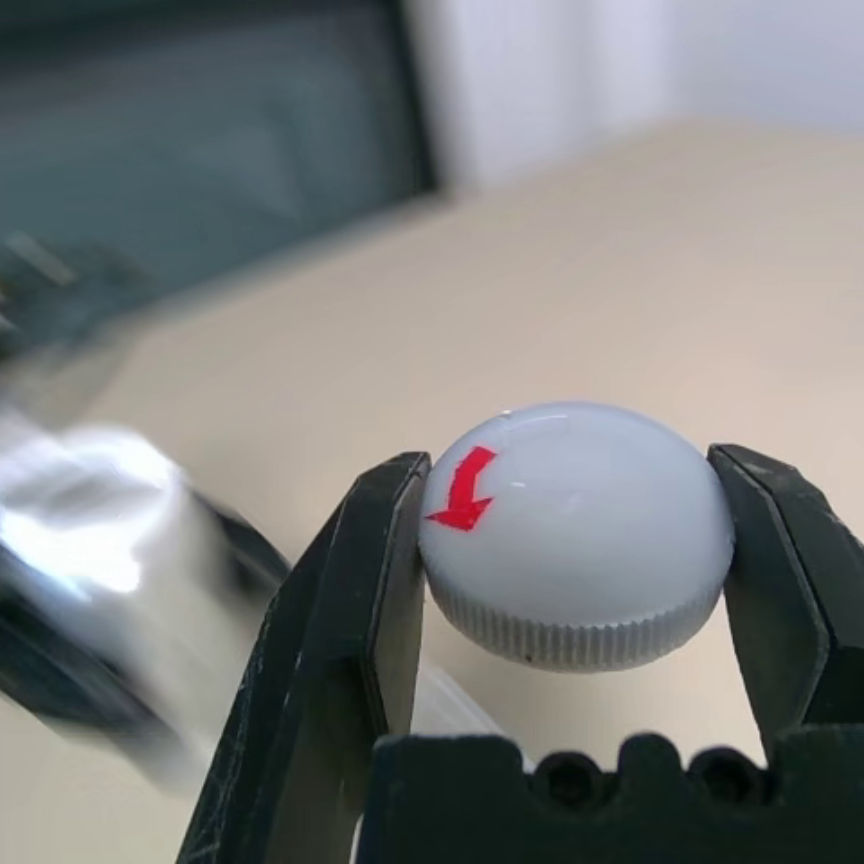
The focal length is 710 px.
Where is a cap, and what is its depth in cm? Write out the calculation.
Pixel: (575, 531)
Edges: (420, 537), (733, 537)
Apparent size = 733 - 420 = 313 px
Real size ≈ 4.8 cm
Depth = focal length · real size / apparent size = 710 · 4.8 / 313 = 10.9 cm
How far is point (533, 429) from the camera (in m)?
0.124
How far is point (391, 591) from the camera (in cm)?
9.1
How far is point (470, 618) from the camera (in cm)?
10.4
